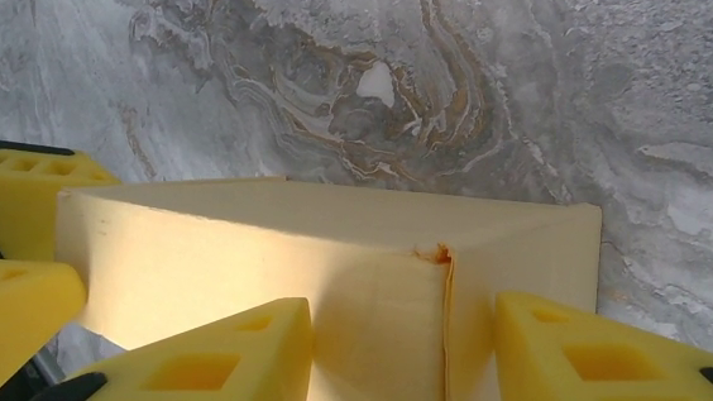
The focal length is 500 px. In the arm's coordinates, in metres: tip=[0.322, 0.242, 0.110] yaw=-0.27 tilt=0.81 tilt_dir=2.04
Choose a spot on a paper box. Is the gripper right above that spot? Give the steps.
Paper box: pixel (398, 270)
Where the gripper would land: (401, 317)
Offset right in the image ≈ 0.004 m
Offset up in the image ≈ 0.009 m
Image right, in the arm's axes = (cos(yaw), sin(yaw)) = (cos(-0.27), sin(-0.27)) = (0.964, -0.267)
Image up, in the arm's axes = (-sin(yaw), cos(yaw)) = (0.267, 0.964)
Move = offset right · image right + offset up · image up = 0.004 · (0.964, -0.267) + 0.009 · (0.267, 0.964) = (0.006, 0.008) m
Goal = tip + move = (0.322, 0.242) + (0.006, 0.008) = (0.328, 0.250) m
Length of the move = √(0.006² + 0.008²) = 0.010 m
Lined up (within 0.02 m)? 0.010 < 0.02, so yes
